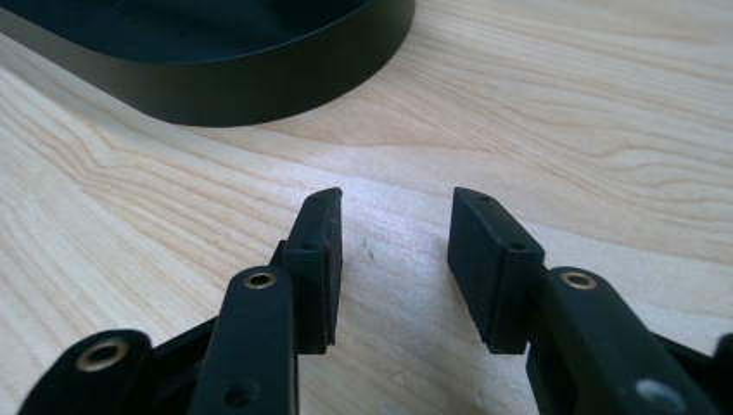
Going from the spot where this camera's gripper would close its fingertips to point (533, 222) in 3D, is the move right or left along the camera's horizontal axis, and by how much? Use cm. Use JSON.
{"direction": "right", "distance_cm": 4.2}

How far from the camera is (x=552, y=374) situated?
63 millimetres

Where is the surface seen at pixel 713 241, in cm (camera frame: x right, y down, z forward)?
(10.1, 1.0, 10.8)

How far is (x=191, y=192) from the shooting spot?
0.129m

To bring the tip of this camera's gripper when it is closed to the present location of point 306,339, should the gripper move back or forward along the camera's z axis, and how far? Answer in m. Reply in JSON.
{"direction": "back", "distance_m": 0.037}

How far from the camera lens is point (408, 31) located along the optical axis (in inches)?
6.48

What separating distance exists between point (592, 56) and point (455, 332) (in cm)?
12.6

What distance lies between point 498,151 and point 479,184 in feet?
0.051

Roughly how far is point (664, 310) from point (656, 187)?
4.0cm

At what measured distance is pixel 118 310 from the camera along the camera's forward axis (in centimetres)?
10.9

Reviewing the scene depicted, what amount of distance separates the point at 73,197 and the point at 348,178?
97 mm

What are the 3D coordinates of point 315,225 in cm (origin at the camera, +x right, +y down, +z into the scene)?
(-1.1, 0.4, 7.9)

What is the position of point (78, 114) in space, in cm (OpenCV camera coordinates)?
(-11.8, -3.8, 15.3)

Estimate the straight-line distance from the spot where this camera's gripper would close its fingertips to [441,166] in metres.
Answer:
0.030

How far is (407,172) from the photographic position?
12.7cm

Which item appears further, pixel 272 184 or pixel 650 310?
pixel 272 184

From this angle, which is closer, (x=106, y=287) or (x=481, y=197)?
(x=481, y=197)

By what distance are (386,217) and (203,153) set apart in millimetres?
72

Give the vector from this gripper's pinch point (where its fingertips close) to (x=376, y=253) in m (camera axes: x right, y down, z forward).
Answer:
(-0.006, 0.007, 0.000)

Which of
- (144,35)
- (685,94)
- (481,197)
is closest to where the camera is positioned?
(481,197)

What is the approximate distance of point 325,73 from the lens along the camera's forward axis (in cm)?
13.3

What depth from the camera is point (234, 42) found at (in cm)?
16.7

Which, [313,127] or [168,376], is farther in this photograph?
[313,127]

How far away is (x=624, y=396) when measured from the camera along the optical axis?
44 millimetres

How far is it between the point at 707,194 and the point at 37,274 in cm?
21.1

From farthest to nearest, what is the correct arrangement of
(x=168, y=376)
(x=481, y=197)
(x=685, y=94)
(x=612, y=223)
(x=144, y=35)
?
1. (x=144, y=35)
2. (x=685, y=94)
3. (x=612, y=223)
4. (x=481, y=197)
5. (x=168, y=376)

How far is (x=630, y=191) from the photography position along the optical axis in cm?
11.8
